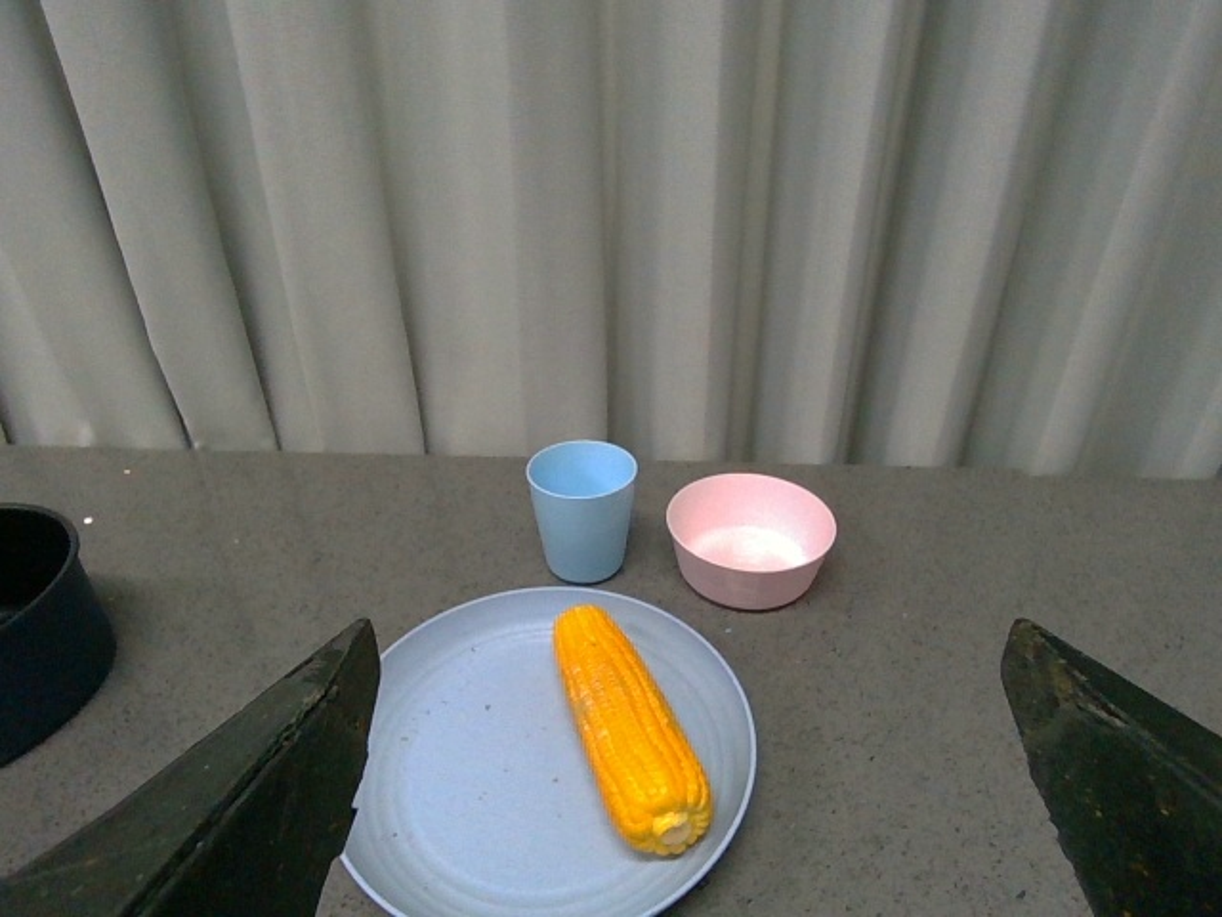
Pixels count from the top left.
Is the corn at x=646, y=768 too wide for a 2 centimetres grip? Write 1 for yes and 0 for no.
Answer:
1
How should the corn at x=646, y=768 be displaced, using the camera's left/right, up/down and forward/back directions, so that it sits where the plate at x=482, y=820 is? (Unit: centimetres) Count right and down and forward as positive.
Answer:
-8.2, 3.7, 2.6
